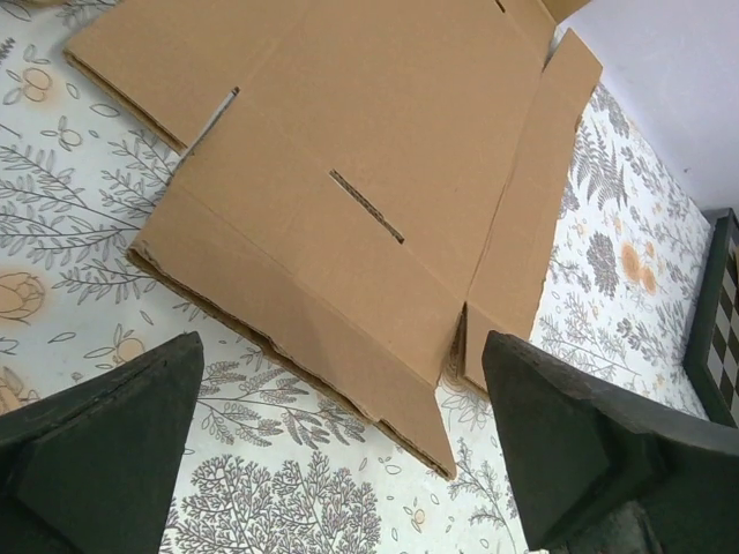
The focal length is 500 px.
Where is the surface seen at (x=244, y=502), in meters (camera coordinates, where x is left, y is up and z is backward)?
(0.053, -0.095, -0.206)

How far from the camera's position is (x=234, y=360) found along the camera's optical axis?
214 millimetres

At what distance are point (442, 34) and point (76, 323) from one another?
30.3 centimetres

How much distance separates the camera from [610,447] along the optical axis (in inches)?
3.11

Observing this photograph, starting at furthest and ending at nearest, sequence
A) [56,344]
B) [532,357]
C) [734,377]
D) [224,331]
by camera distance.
[734,377], [224,331], [56,344], [532,357]

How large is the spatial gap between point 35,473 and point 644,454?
8.6 centimetres

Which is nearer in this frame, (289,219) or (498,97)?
(289,219)

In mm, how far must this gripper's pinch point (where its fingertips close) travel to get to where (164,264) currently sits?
67

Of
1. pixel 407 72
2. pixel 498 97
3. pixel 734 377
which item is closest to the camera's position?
pixel 407 72

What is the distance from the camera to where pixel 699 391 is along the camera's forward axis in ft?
1.773

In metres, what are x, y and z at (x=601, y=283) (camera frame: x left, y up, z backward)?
(-0.206, -0.006, -0.450)

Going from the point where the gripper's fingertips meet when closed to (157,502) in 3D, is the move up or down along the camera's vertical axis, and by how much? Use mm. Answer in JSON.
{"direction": "down", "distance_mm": 32}

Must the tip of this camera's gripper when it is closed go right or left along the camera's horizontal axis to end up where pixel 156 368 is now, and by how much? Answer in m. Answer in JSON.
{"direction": "left", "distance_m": 0.041}

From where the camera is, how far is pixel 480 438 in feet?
1.016

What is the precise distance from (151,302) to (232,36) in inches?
5.35

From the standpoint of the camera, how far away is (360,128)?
0.284m

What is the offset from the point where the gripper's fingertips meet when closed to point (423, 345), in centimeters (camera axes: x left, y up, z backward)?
(-3.8, -1.9, -13.6)

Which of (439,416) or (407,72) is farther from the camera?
(407,72)

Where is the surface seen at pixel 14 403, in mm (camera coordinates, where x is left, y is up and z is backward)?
(120, -43, -161)

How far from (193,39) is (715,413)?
0.612 meters

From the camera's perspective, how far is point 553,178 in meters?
0.407

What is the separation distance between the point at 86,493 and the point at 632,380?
0.475 m

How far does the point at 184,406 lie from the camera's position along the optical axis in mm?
130

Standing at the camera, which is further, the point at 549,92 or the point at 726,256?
the point at 726,256

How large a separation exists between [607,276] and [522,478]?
15.42 inches

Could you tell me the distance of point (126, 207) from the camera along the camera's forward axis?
0.642 feet

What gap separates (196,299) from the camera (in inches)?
6.64
